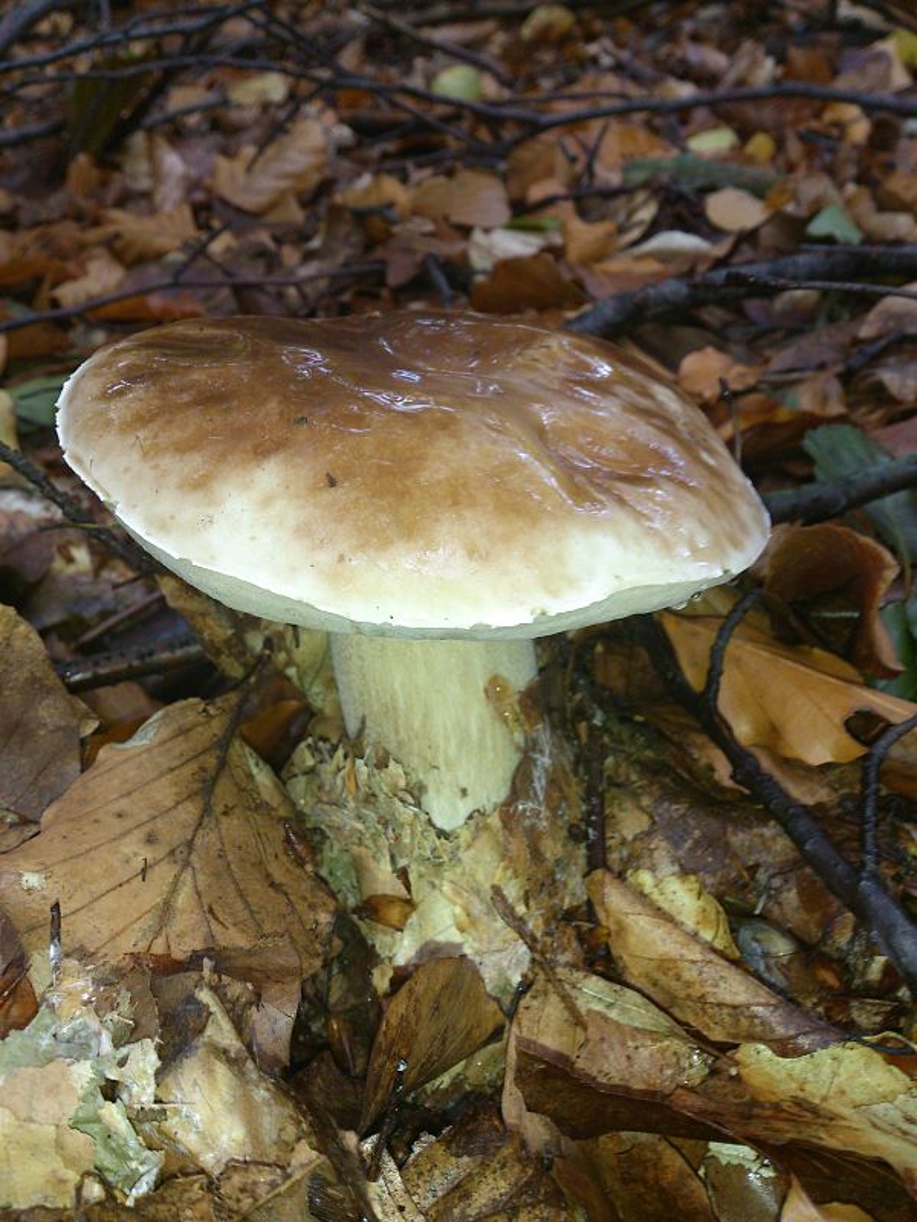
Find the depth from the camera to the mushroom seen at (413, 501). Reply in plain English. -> Looking through the camera, the mushroom seen at (413, 501) is about 21.1 cm away.
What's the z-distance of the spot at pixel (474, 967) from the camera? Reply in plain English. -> The spot at pixel (474, 967) has a depth from the camera of 26.8 cm.
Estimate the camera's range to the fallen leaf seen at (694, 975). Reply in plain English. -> In this image, the depth of the fallen leaf seen at (694, 975) is roughly 26.5 cm.
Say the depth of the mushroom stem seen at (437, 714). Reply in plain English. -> Measured from the camera, the mushroom stem seen at (437, 714) is 26.9 cm away.
